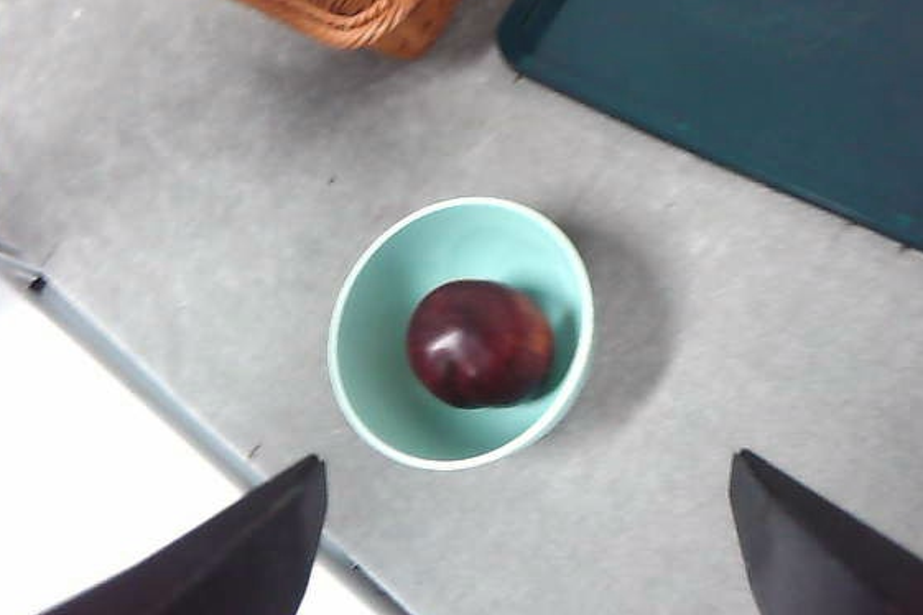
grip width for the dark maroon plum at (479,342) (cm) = 6.4
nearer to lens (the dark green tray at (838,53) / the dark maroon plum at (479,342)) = dark maroon plum
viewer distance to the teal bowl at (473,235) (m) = 0.350
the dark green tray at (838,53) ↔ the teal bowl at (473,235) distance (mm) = 193
